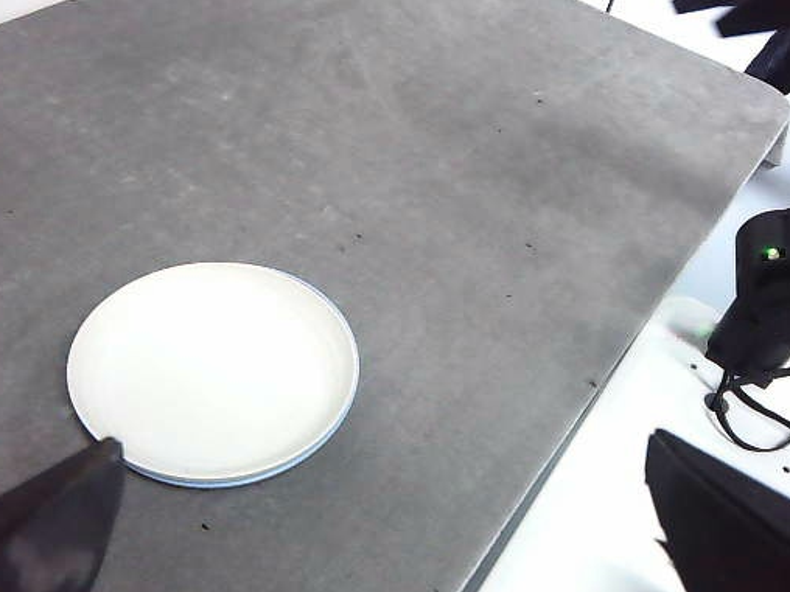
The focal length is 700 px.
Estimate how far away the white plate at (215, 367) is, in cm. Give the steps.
Actual size ≈ 21.2 cm
Edge pixels: (67, 375), (356, 375)
Size in pixels = 356 - 67 = 289 px
Depth = focal length × actual size / size in pixels = 700 × 21.2 / 289 = 51.3 cm
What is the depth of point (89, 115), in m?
0.735
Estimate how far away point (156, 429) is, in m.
0.505
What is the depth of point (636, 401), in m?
0.573
